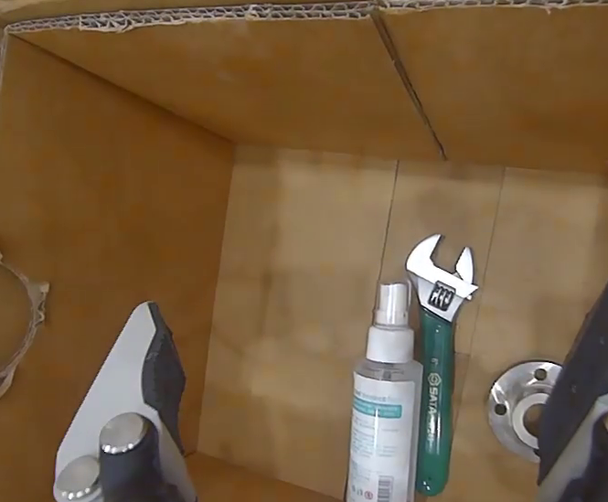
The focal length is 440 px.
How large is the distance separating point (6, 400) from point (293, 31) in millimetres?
190

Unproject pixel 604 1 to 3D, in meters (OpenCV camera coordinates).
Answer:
(0.068, -0.059, 0.093)

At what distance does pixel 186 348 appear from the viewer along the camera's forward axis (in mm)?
295

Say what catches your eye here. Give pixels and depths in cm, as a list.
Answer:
- green wrench (432, 389): 23.6 cm
- cardboard box (81, 232): 22.3 cm

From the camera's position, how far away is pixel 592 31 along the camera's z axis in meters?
0.104

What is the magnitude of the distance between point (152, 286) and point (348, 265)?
4.46 inches

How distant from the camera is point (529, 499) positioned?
219 mm

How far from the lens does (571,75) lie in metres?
0.125

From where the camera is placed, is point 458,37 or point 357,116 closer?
point 458,37

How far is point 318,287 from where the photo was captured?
28.3cm

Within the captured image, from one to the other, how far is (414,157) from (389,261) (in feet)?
0.205

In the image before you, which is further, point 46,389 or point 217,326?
point 217,326

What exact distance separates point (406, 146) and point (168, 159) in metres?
0.131

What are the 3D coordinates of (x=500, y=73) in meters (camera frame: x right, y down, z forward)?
(0.062, -0.058, 0.137)

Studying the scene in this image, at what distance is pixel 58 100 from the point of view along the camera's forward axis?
207 mm

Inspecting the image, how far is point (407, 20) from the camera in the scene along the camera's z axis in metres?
0.121

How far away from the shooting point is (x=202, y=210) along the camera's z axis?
29.1 centimetres
